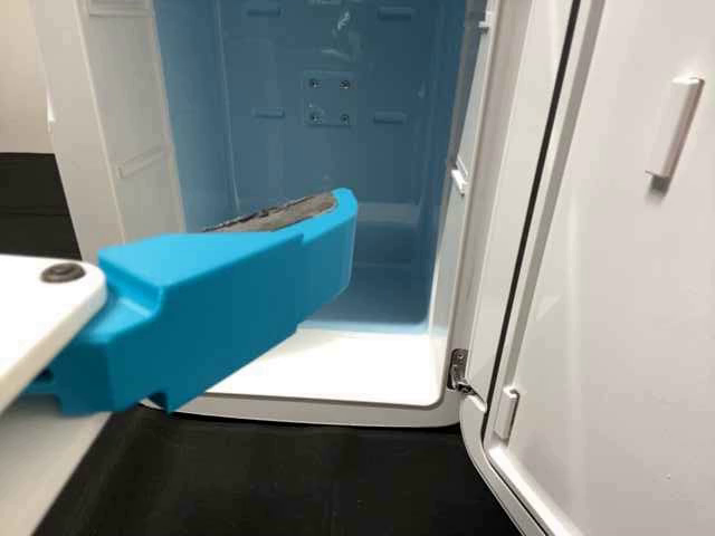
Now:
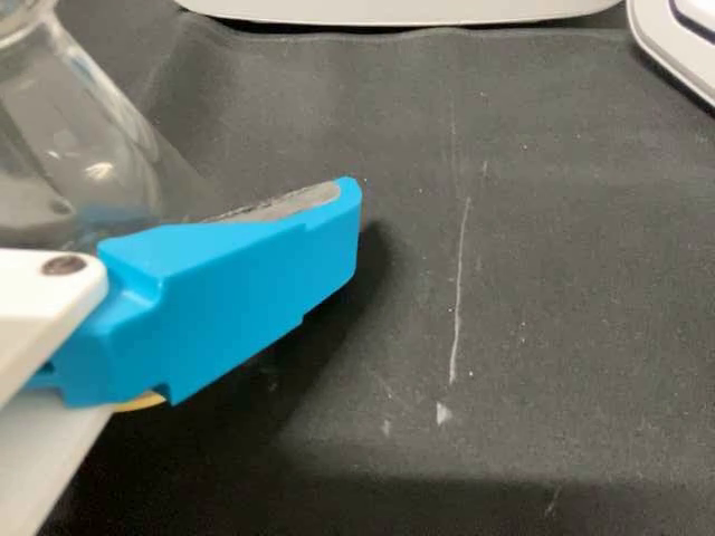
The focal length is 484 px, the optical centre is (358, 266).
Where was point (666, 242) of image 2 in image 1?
out of view
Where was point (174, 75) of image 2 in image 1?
[113, 482]
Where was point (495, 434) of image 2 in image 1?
out of view
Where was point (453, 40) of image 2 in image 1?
[340, 441]
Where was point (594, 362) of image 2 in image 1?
out of view
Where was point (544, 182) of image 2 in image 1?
out of view
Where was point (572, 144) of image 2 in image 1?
out of view
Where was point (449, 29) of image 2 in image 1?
[339, 428]
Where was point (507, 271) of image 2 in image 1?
out of view
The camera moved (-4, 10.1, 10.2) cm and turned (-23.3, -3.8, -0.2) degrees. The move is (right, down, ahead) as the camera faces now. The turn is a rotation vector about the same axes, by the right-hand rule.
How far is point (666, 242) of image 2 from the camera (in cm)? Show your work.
Match in image 1: out of view, so can't triangulate
Depth by eye ~ 16.7 cm
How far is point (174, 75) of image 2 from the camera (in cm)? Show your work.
Match in image 1: (113, 482)
Lens distortion: small
Corrected for the turn = (113, 482) rotated by (23.3, 3.8, 0.2) degrees = (171, 269)
Parallax in y = 269 - 75 = 194 px
Pixels from centre = 269 - 266 = 3 px
Depth = (focal length * move down - pixels from centre * move ahead) / parallax = (484 * 10.1 - 3 * 10.2) / 194 = (4888.4 - 30.6) / 194 = 4857.8 / 194 = 25.0 cm
